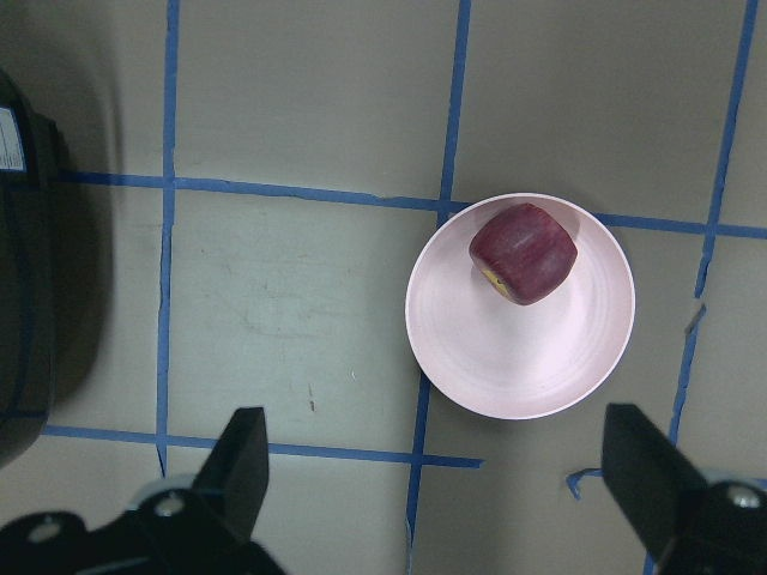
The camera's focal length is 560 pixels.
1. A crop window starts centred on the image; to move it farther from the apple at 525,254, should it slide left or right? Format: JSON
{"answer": "left"}
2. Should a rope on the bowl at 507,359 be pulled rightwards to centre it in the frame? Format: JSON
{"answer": "no"}
